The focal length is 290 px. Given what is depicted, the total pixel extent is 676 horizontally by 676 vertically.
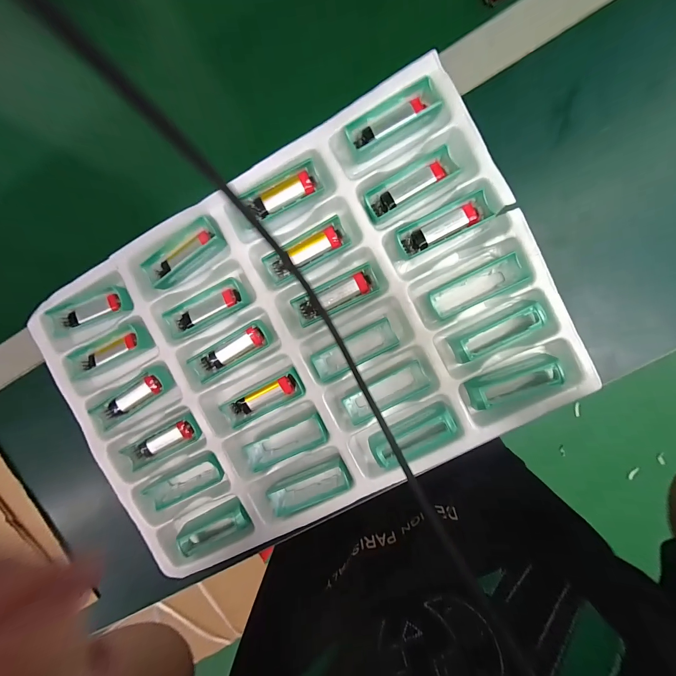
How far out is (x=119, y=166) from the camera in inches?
28.28

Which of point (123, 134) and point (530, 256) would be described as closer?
point (530, 256)

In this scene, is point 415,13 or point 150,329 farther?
point 415,13

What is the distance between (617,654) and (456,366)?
191 mm

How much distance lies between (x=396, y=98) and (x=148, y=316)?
0.298m

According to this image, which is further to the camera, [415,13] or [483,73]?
[415,13]

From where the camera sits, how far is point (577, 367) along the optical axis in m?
0.254

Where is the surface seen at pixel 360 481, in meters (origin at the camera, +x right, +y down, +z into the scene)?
(0.021, 0.134, 0.275)

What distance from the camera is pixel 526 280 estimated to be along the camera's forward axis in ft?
0.815

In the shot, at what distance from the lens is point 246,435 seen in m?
0.297

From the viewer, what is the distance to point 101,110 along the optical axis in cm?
64.5

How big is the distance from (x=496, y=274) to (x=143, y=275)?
13.11 inches

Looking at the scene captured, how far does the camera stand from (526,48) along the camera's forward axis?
0.844 feet

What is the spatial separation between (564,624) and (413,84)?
0.395m

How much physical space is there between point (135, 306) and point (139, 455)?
15.1 cm

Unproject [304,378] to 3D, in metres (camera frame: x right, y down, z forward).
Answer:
(-0.031, 0.038, 0.275)

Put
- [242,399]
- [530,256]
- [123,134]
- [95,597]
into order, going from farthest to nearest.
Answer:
[123,134], [95,597], [242,399], [530,256]

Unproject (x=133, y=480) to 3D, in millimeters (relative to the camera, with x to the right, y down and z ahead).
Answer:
(-206, 143, 295)

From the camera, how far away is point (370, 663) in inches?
7.21

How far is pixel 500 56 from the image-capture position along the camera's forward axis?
0.855 feet

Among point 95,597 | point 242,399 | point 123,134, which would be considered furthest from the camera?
point 123,134

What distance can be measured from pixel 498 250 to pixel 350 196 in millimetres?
141

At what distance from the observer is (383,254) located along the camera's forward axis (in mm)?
261
